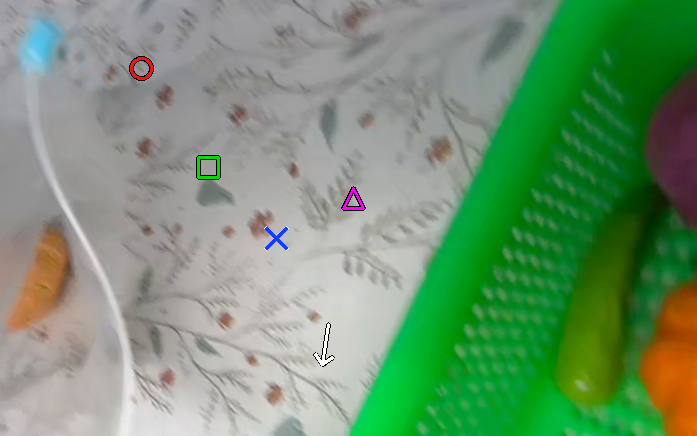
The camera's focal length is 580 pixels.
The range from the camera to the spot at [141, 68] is 456 mm.
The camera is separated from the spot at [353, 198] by 350 mm.
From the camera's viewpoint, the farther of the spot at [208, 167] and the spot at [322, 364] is the spot at [208, 167].
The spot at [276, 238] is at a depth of 358 mm.
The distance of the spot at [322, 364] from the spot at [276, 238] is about 80 mm.
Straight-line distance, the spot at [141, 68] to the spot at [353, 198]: 222 mm.
